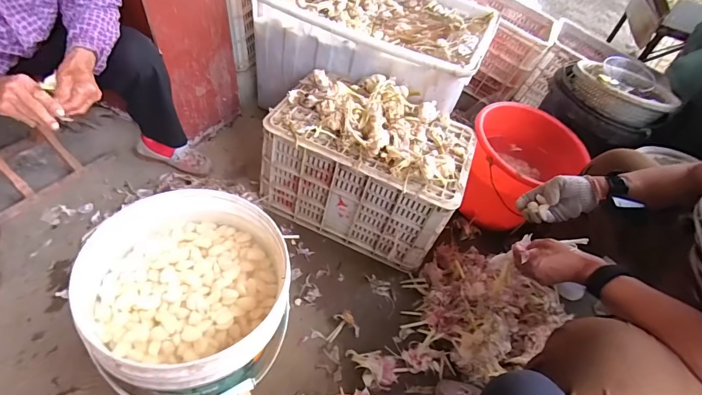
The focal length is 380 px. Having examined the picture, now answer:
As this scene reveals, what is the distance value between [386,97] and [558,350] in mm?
685

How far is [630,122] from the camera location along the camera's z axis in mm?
1054

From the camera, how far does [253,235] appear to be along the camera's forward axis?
710 millimetres

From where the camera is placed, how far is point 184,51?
40.49 inches

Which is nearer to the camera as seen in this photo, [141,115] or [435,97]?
[141,115]

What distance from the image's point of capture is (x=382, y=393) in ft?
2.670

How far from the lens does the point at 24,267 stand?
2.774ft

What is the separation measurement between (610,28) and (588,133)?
1.538 m

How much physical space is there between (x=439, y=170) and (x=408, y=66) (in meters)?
0.324

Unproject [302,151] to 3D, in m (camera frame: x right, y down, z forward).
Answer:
(-0.117, -0.112, 0.916)

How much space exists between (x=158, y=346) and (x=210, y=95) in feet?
2.732

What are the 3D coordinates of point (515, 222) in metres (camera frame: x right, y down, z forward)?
(0.465, 0.072, 1.069)

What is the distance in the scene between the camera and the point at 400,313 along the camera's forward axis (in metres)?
0.980

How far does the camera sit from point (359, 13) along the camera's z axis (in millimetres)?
1212

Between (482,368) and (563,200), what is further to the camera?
(482,368)

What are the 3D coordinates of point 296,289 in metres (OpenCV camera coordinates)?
(-0.136, 0.231, 0.953)

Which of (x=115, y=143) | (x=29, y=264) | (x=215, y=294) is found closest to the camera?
(x=215, y=294)

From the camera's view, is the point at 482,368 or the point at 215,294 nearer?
the point at 215,294

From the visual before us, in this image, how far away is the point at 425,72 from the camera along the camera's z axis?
3.294ft

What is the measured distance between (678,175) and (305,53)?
941 mm

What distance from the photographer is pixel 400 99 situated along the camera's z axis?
100.5 centimetres

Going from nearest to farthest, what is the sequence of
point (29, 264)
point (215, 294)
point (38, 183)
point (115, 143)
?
1. point (215, 294)
2. point (29, 264)
3. point (38, 183)
4. point (115, 143)

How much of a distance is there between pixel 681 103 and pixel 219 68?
54.17 inches
